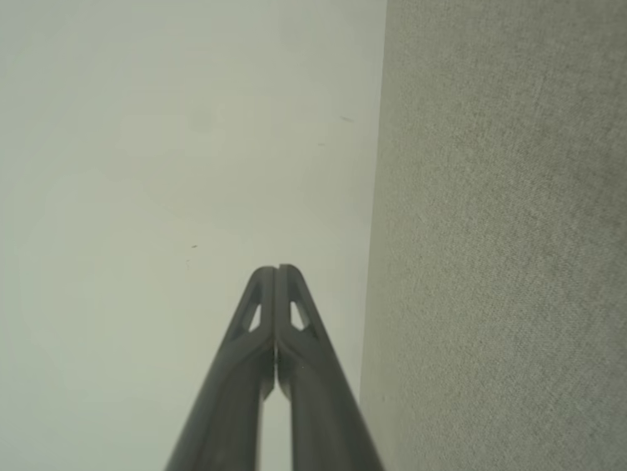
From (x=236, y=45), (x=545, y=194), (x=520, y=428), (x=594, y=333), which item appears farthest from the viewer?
(x=236, y=45)

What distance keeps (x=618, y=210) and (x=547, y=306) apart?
5.6 centimetres

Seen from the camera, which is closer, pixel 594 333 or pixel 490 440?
pixel 594 333

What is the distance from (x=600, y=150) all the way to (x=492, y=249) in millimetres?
81

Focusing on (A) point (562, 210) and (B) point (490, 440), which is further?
(B) point (490, 440)

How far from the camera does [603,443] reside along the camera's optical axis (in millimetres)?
159

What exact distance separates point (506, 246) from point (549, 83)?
77 millimetres

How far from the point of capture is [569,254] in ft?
0.563

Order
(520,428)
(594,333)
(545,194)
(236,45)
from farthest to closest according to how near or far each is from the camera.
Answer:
(236,45) > (520,428) > (545,194) > (594,333)

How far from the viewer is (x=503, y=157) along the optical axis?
0.693 ft

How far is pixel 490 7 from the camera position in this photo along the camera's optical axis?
21.4 centimetres

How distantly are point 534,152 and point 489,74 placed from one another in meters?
0.055

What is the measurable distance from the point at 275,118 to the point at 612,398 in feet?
1.337

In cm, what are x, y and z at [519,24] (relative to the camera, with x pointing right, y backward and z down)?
(9.3, -19.3, -9.5)

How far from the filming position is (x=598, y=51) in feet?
0.497

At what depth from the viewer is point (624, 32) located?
5.54 inches

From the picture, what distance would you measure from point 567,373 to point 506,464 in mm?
85

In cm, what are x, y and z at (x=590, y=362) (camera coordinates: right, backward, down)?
(11.2, -16.3, 5.1)

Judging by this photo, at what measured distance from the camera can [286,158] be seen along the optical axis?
0.494m

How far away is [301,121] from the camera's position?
484mm

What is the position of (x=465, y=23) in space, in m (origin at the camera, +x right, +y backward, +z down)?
(0.086, -0.241, -0.119)

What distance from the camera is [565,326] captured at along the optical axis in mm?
176
